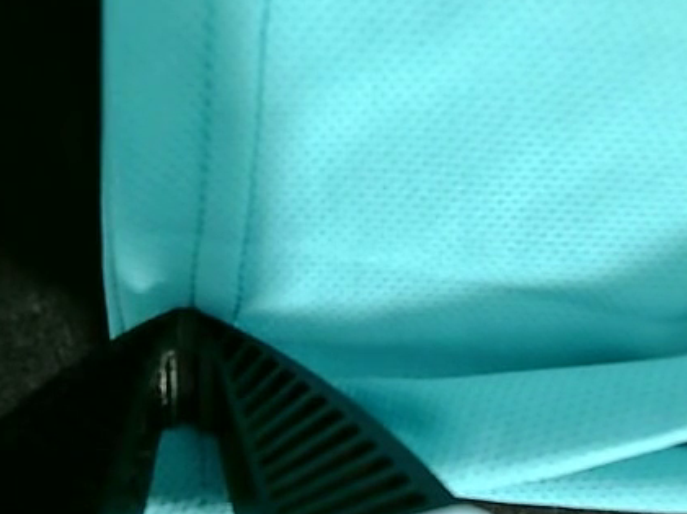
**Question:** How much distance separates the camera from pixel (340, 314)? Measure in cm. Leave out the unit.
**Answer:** 14.7

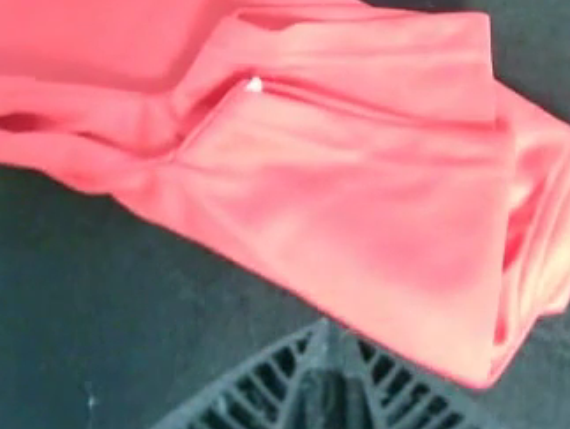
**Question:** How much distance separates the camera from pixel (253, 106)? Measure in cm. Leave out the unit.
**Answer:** 29.5

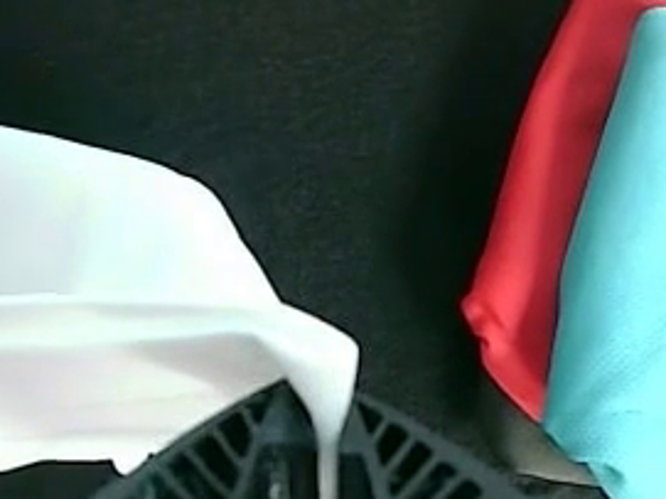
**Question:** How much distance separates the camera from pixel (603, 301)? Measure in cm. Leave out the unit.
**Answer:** 26.3

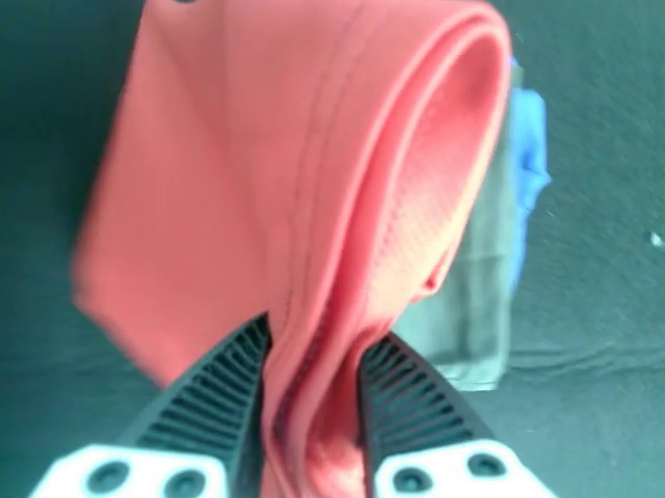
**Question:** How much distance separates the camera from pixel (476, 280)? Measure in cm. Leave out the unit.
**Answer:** 23.0

